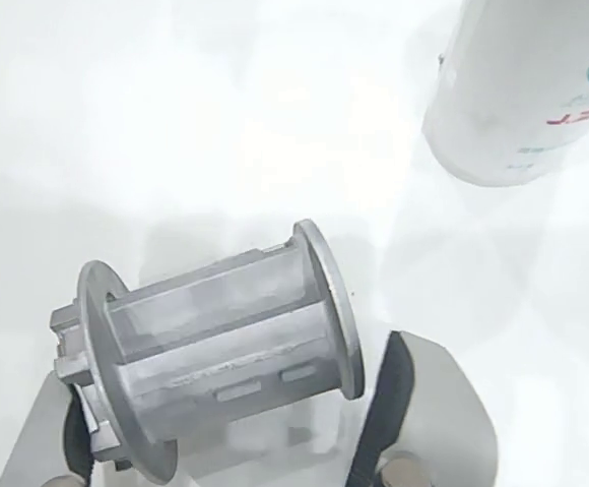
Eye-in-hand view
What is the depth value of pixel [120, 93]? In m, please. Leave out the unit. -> 0.170
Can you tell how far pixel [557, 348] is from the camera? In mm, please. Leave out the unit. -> 142
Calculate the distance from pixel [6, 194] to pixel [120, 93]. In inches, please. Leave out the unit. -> 2.1
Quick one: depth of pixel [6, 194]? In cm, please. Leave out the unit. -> 16.8
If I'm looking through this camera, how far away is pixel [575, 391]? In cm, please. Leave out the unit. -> 13.9
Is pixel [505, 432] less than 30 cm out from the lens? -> Yep
